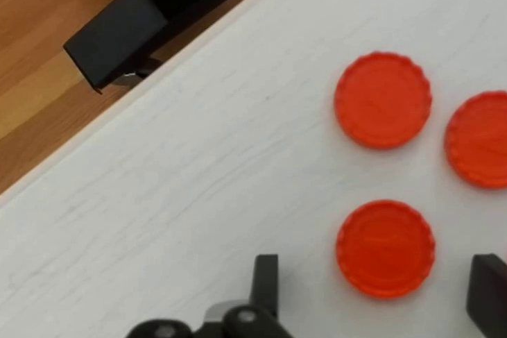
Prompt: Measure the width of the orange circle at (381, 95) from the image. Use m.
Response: Close to 0.031 m.

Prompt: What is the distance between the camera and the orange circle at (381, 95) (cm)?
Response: 16.5 cm from the camera.

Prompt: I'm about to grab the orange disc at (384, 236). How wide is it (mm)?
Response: Best guess: 31 mm.

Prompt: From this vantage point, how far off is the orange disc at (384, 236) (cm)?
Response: I'd say 16.4 cm.

